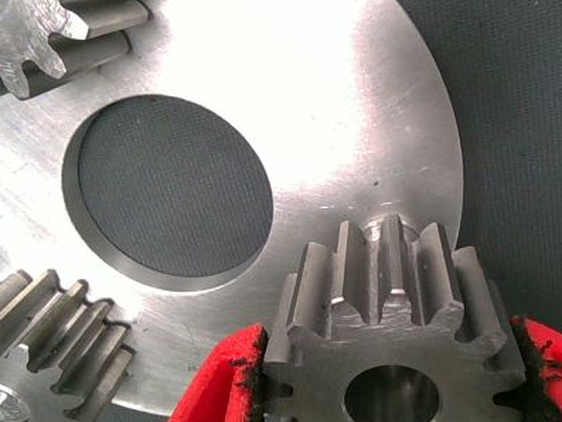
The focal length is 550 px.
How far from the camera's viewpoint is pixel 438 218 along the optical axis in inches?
4.30

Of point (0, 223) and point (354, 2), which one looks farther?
point (0, 223)

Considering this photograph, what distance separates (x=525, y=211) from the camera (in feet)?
0.369

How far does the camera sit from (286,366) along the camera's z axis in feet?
0.269

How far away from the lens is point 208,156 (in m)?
0.117

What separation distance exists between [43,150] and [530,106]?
0.325ft

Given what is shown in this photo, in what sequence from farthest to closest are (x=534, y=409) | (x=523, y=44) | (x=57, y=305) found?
(x=57, y=305) > (x=523, y=44) > (x=534, y=409)

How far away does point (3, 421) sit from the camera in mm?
118

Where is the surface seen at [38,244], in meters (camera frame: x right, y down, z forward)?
(-0.053, 0.007, 0.127)

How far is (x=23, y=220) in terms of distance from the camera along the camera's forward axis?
0.125 meters

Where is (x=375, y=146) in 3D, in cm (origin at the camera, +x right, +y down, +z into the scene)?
(1.9, -1.3, 10.5)

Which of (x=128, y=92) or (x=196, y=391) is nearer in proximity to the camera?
(x=196, y=391)

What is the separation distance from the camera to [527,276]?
0.119 meters

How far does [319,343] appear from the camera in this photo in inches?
3.13

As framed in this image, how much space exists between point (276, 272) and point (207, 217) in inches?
0.78

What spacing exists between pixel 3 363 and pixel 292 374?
0.062 metres

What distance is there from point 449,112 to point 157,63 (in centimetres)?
5.6

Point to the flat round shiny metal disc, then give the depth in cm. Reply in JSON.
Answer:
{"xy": [323, 46], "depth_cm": 9.9}
